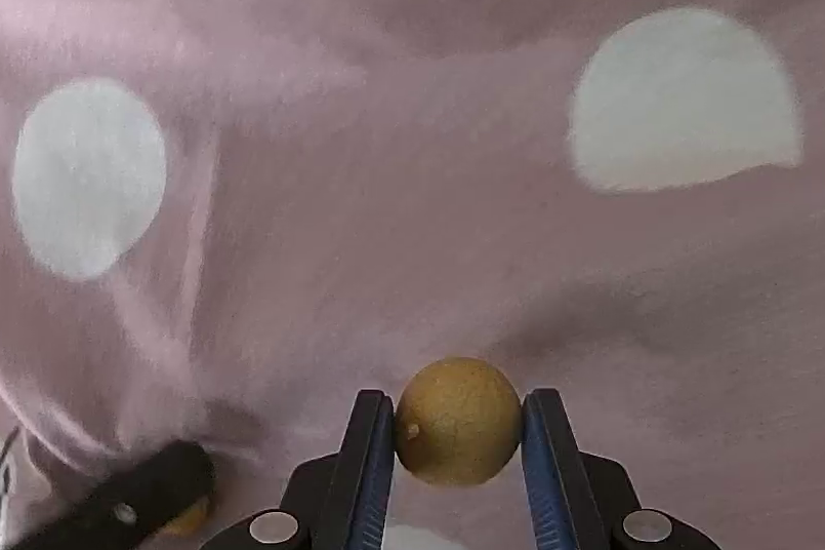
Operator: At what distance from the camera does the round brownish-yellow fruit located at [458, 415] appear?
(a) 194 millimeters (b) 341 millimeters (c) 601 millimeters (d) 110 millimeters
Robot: (d) 110 millimeters
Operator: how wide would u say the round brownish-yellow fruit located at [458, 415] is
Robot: 23 millimeters
